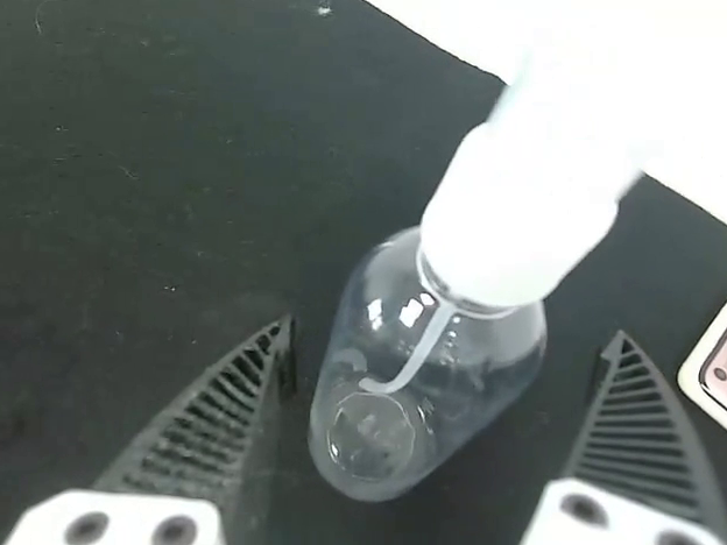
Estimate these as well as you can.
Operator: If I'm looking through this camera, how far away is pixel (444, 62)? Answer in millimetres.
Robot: Maybe 282 mm.
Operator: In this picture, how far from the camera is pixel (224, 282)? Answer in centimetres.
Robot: Roughly 19.0 cm from the viewpoint.
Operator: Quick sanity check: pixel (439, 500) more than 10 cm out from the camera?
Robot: yes
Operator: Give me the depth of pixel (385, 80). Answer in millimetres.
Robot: Looks like 267 mm.
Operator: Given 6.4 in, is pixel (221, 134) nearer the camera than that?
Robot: no
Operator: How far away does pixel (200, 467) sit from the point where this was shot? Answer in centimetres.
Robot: I'd say 8.9 cm.
